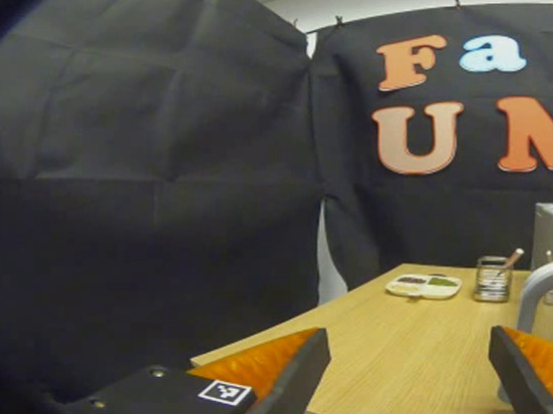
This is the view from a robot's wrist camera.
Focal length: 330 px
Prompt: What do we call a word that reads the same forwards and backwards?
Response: A word that reads the same in both directions is called a palindrome.

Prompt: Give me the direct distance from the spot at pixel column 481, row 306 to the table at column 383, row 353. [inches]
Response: Approximately 11.0 inches.

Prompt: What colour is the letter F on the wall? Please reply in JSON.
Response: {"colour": "orange"}

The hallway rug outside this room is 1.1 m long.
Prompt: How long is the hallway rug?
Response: 1.1 m long

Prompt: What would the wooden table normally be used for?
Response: It is normally used as a flat surface for putting things on or working at.

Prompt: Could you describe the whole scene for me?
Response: A light wooden table stands in front of dark sheets hung across the background, with colourful letters fixed to them. On the table are a pale divided dish and a clear container with something sticking out of it. The black and orange fingers of a gripper reach in from the bottom of the picture.

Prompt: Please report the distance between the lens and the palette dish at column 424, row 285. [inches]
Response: Approximately 26.1 inches.

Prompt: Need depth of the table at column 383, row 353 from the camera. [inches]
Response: Approximately 15.5 inches.

